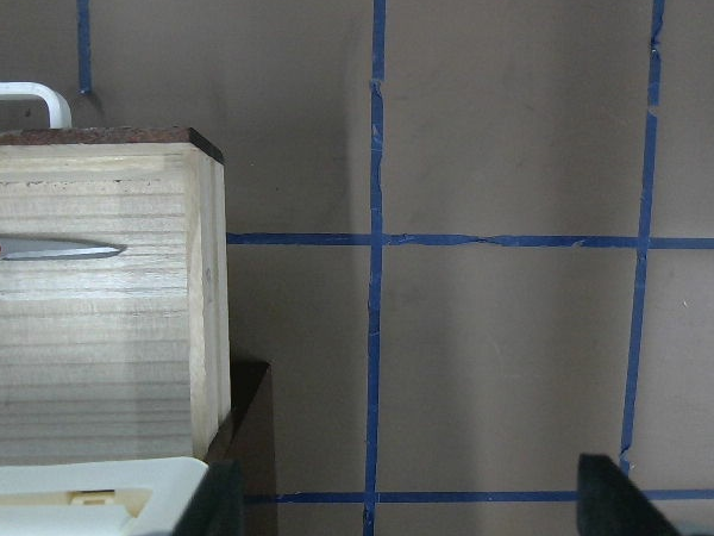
From the camera's point of view, is the spot at pixel [693, 509] more than 9 in away?
Options: No | Yes
=> Yes
For this image, determine the depth of the spot at pixel [121, 396].
Options: 14.4 in | 7.4 in | 28.3 in | 55.5 in
=> 14.4 in
Depth estimate for the spot at pixel [180, 472], please.
Options: 22.2 in | 10.6 in
=> 10.6 in
